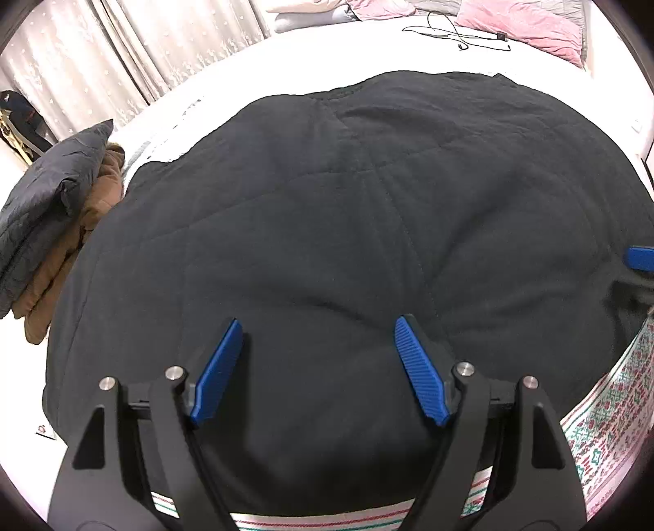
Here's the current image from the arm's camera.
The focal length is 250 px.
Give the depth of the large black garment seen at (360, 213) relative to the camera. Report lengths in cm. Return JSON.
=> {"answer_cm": 15.5}
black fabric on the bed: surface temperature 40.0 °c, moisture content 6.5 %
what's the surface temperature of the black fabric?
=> the black fabric's surface temperature is 40.0 °c.
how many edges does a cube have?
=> twelve edges
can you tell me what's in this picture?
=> a wide-angle view of a bed with a big piece of black fabric spread over it, dark gripper fingers with blue pads in front, folded puffy items on the left, and pillows and a cable at the far end.
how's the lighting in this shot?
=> bright, with washed-out whites
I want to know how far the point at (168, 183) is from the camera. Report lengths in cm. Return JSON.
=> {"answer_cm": 19.8}
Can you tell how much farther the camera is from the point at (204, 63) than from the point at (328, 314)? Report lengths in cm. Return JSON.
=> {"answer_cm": 139.5}
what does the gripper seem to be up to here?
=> it looks like it's handling or getting ready to fold the black fabric laid out on the bed.
